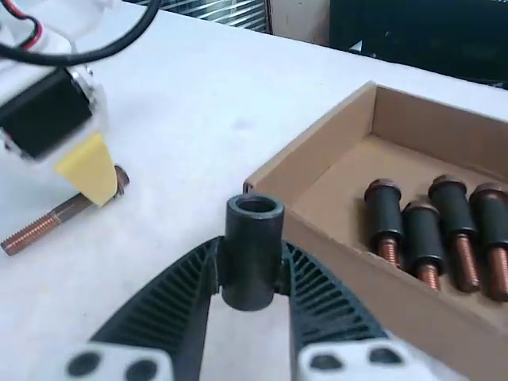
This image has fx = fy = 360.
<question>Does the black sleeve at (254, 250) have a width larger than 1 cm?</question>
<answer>Yes</answer>
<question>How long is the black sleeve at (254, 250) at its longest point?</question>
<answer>4.1 cm</answer>
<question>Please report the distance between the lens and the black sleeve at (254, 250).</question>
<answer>11.7 cm</answer>
